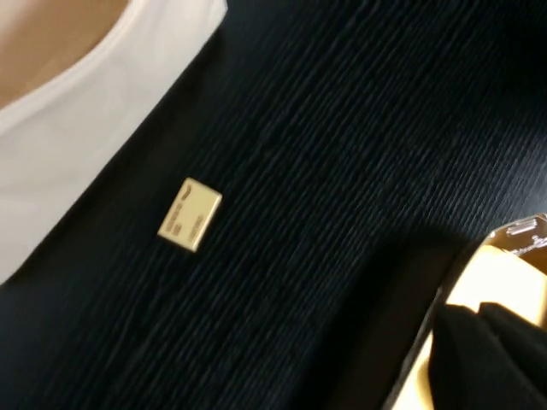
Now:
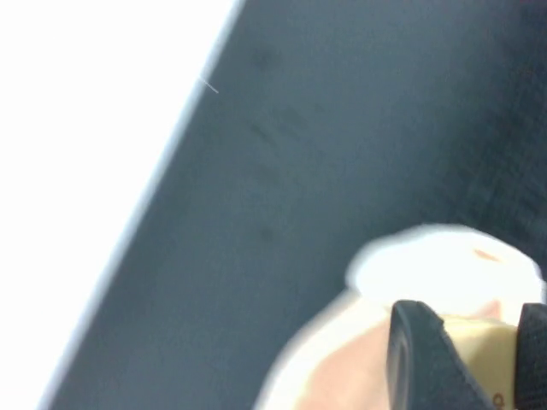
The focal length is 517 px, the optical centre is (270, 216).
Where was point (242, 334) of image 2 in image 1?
out of view
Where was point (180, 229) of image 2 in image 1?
out of view
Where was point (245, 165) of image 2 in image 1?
out of view
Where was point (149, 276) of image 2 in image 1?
out of view
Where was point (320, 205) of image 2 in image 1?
out of view
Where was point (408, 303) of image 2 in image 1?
on the gripper
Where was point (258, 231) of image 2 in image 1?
out of view
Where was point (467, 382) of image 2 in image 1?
on the gripper
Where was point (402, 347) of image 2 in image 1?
on the gripper
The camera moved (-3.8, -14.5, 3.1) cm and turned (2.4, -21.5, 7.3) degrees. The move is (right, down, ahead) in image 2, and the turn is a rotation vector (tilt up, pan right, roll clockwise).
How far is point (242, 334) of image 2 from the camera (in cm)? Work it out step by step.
In image 1: out of view, so can't triangulate
Depth ≈ 27.8 cm
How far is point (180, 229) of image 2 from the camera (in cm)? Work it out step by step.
In image 1: out of view, so can't triangulate
Depth ≈ 29.9 cm
